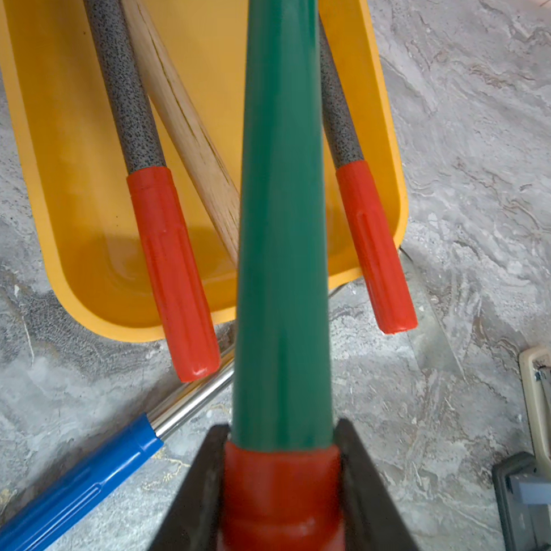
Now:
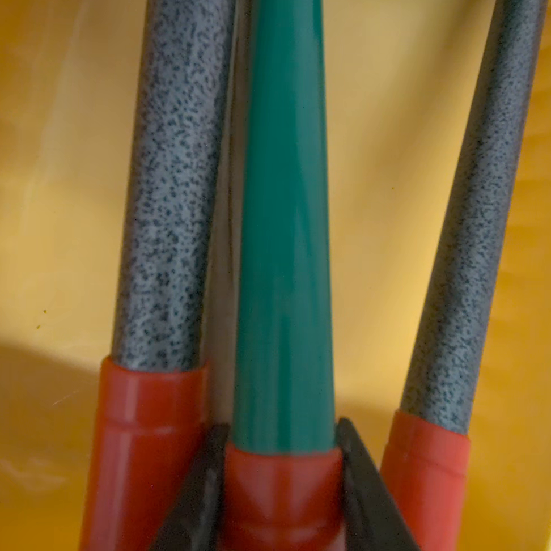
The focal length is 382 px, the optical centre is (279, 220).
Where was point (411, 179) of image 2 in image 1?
hidden
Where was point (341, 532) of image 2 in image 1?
on the gripper
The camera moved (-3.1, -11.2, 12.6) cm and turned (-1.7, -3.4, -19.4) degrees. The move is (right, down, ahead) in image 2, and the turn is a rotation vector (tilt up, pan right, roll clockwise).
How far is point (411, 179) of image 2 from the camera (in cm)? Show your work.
Match in image 1: hidden, so can't triangulate
Depth by eye: about 19.7 cm
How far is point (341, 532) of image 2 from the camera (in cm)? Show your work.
Match in image 1: it moves with the camera, so can't triangulate
Depth by eye: about 6.1 cm
